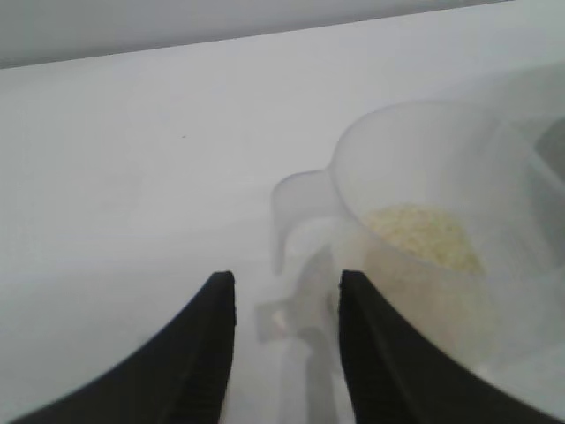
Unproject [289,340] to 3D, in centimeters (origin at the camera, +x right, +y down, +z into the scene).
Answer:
(0.0, 5.4, 17.7)

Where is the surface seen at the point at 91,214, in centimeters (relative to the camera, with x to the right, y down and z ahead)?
(-9.6, 0.7, 22.3)

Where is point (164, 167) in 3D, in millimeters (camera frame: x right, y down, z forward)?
(-67, -18, 247)

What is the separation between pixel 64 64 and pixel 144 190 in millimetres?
150

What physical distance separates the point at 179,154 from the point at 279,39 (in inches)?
5.93

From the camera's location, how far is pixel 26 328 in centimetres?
18.0

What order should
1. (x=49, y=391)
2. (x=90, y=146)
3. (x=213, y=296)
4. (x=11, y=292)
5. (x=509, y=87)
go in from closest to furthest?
(x=213, y=296), (x=49, y=391), (x=11, y=292), (x=90, y=146), (x=509, y=87)

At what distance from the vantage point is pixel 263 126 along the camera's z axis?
0.274 metres

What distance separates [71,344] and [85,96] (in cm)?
17.7

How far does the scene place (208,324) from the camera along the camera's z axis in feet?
0.298

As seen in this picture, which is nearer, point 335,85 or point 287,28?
point 335,85

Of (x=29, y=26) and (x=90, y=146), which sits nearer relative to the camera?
(x=90, y=146)

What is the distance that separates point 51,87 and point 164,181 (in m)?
0.127

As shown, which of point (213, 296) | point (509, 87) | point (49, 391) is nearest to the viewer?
point (213, 296)

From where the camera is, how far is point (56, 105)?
0.942 ft

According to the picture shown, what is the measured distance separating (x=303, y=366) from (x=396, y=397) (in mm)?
106

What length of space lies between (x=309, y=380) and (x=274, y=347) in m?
0.018

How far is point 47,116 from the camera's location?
27.9 centimetres

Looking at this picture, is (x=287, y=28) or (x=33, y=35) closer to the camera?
(x=33, y=35)

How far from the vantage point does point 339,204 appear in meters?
0.229

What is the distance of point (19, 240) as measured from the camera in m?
0.210

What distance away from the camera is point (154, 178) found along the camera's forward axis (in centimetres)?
24.0

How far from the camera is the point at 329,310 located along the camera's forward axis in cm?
18.6
